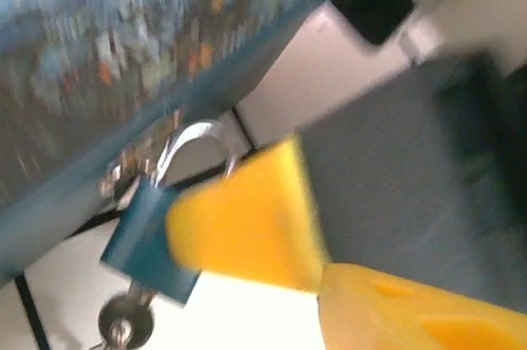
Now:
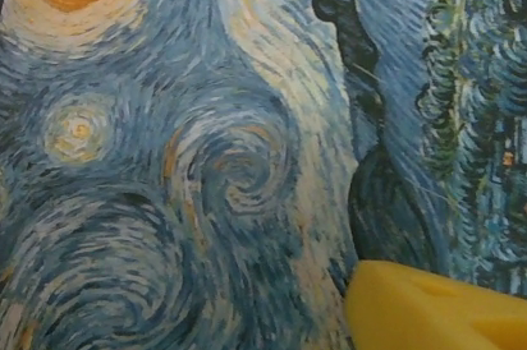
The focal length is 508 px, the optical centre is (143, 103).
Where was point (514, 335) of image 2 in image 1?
on the gripper
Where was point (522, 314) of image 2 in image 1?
on the gripper
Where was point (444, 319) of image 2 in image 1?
on the gripper
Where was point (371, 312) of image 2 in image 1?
on the gripper
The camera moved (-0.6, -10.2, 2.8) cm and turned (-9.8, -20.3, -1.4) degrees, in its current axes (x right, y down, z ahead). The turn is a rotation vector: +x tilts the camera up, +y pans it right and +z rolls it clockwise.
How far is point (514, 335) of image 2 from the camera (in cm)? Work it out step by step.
Same point in image 1: it moves with the camera, so can't triangulate
Depth by eye ~ 7.1 cm
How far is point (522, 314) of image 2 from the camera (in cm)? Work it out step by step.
Same point in image 1: it moves with the camera, so can't triangulate
Depth by eye ~ 7.1 cm
